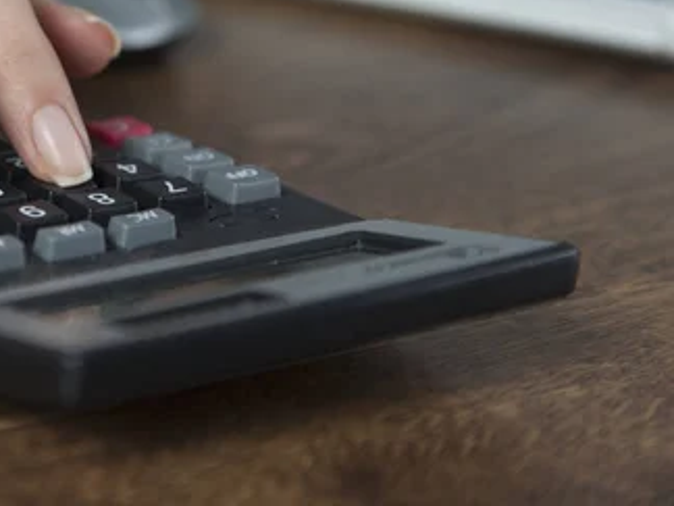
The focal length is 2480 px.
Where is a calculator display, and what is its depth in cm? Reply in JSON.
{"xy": [190, 286], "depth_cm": 39.3}
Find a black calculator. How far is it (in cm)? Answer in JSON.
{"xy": [100, 267], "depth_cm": 39.5}
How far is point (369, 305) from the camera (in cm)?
37.8
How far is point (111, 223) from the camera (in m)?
0.406
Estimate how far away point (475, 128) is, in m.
0.540
